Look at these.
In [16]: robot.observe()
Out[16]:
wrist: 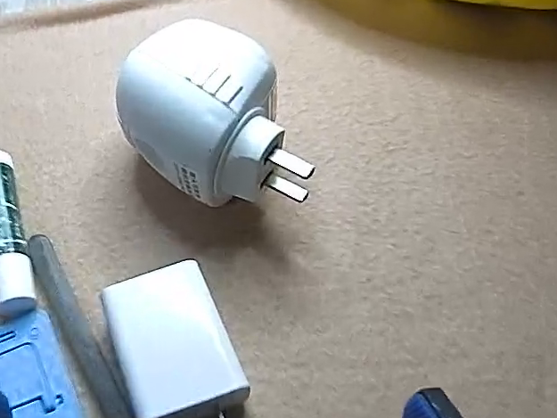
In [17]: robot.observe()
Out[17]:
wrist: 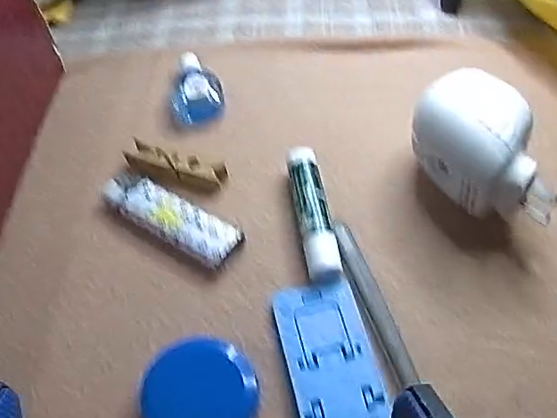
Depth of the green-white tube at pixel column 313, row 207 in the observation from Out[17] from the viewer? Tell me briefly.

Depth: 0.257 m.

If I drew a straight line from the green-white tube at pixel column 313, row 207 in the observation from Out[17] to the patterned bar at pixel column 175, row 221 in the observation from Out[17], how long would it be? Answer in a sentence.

That's roughly 0.068 m.

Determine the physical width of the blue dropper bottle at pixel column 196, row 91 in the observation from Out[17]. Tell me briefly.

roughly 0.033 m

